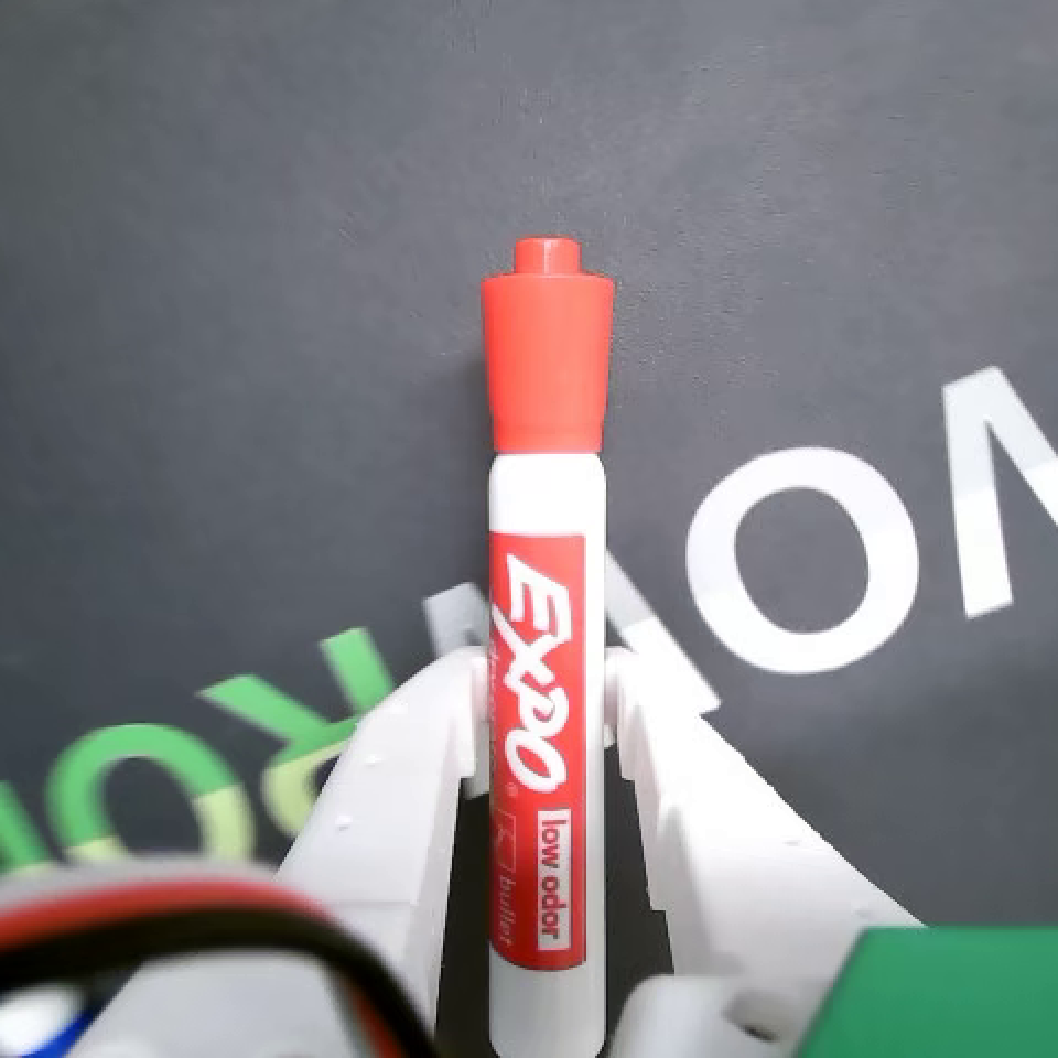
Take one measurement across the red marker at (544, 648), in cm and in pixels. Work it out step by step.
Physical size: about 1.9 cm
Endpoints: (490, 648), (602, 648)
Size in the image = 602 - 490 = 112 px
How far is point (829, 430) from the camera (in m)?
0.102
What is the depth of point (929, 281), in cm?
9.8
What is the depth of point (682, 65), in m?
0.097
